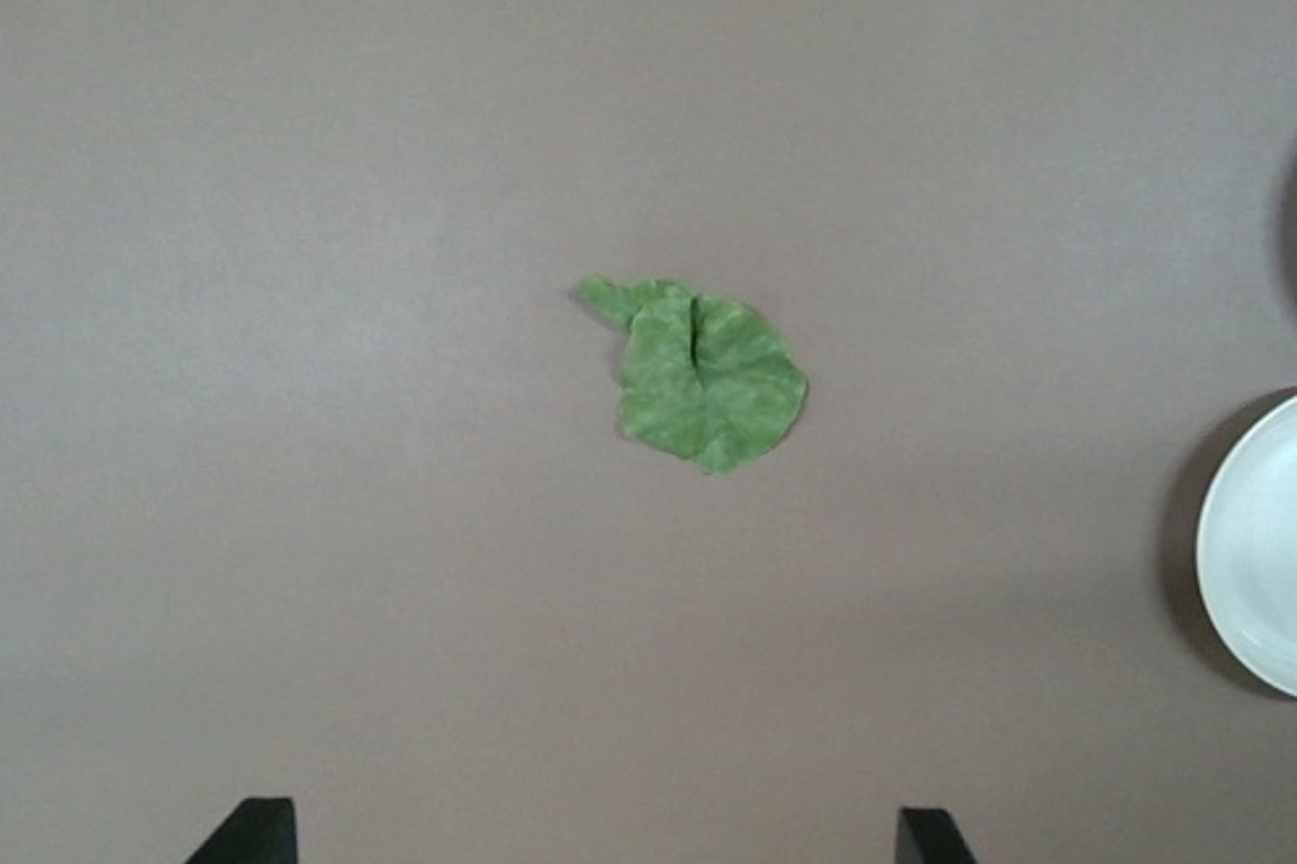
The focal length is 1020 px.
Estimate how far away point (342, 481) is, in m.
0.633
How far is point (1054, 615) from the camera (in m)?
0.630
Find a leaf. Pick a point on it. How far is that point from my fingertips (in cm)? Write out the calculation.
Where the fingertips would meet: at (598, 858), depth ≈ 16.4 cm
Leaf: at (710, 376), depth ≈ 61.5 cm
Ahead = object depth - fingertip depth = 61.5 - 16.4 = 45.1 cm
Right of the fingertips ≈ 3.9 cm
Down from the fingertips ≈ -12.1 cm
Distance = √(ahead² + right² + down²) = √(45.1² + 3.9² + (-12.1)²) = 46.9 cm
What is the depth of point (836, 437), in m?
0.623
